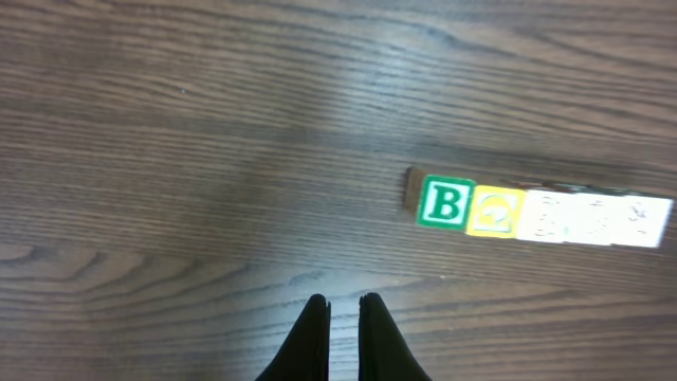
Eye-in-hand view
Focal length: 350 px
If the yellow block seen at <497, 202> were pushed to the left in the image, would it end up nearer the photo's centre?
[a] no
[b] yes
b

Would nudging the yellow block seen at <497, 202> a little to the left in the camera's view make the gap between the yellow block seen at <497, 202> and the gripper smaller or larger?
[a] larger
[b] smaller
b

